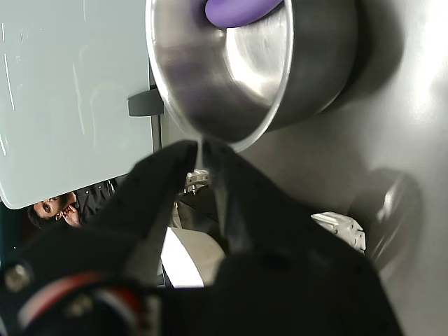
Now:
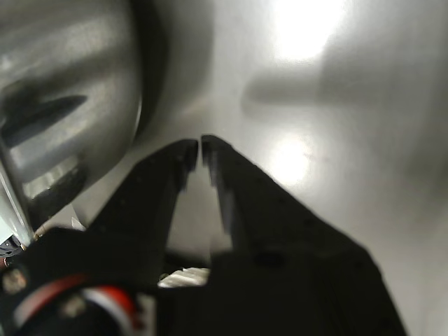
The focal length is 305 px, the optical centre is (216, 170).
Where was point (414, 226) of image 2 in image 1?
out of view
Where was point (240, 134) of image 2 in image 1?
[404, 117]
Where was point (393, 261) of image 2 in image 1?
out of view
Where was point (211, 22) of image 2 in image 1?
[403, 44]
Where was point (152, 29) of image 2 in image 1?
[363, 34]
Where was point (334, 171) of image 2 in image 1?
out of view
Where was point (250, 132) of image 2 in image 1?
[411, 117]
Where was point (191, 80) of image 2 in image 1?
[382, 75]
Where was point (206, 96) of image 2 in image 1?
[390, 88]
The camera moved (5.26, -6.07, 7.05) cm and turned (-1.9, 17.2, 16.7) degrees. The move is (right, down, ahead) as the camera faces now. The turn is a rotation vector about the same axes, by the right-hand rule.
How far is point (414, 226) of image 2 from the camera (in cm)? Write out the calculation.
Same point in image 1: out of view, so can't triangulate
Estimated depth: about 11.8 cm
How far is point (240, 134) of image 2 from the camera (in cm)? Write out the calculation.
Same point in image 1: (404, 117)
Lens distortion: too large to triangulate
Estimated depth: about 15.1 cm
